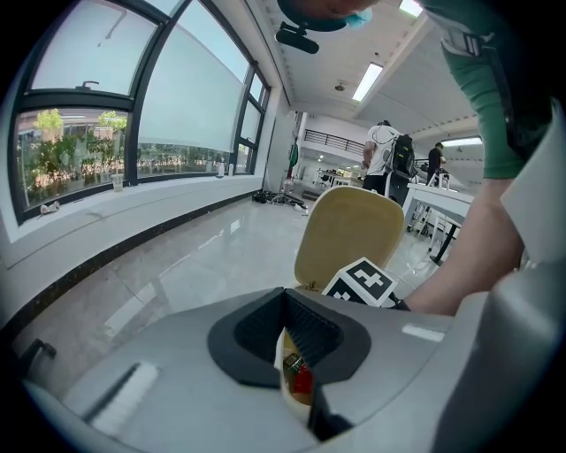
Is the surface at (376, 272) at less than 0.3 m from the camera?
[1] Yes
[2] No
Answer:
[1] Yes
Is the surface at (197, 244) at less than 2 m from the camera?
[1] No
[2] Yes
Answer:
[2] Yes
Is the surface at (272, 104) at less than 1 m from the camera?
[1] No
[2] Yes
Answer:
[1] No
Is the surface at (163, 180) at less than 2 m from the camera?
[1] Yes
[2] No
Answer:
[1] Yes
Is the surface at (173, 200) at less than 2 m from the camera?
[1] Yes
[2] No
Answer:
[1] Yes
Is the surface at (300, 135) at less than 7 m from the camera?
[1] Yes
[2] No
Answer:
[1] Yes
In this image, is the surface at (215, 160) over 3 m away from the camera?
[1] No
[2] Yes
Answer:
[1] No
